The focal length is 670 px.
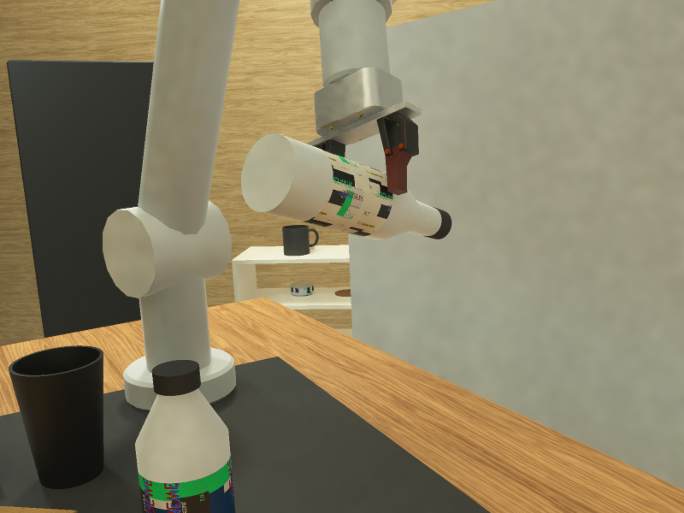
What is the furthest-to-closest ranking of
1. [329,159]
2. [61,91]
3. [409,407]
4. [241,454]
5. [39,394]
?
1. [61,91]
2. [409,407]
3. [241,454]
4. [39,394]
5. [329,159]

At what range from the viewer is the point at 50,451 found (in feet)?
1.92

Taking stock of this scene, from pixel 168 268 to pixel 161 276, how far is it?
0.040ft

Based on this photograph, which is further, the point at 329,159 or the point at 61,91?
the point at 61,91

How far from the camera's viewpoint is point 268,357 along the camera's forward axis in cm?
91.9

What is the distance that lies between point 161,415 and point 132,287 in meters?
0.34

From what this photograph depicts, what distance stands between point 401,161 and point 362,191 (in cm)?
5.1

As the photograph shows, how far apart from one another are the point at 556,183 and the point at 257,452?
0.52 metres

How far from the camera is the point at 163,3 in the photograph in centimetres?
64.6

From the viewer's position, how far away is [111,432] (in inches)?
27.76

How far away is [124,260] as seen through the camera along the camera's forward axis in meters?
0.74

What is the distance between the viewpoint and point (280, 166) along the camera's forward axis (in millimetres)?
487

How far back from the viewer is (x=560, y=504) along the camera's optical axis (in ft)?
1.79

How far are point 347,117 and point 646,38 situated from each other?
390 millimetres

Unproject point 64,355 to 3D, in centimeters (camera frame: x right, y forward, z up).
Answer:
(-26.6, 63.7, -9.5)

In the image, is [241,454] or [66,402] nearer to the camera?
[66,402]

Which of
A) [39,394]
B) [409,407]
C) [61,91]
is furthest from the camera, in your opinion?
[61,91]

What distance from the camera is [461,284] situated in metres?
1.06

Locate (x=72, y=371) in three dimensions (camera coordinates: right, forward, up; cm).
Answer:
(-23.2, 57.2, -9.9)

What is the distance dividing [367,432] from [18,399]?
1.077 feet

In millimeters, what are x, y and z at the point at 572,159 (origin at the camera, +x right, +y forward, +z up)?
(293, 847, 124)

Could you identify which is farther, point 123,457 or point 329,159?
point 123,457

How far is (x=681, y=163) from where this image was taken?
72.4 cm
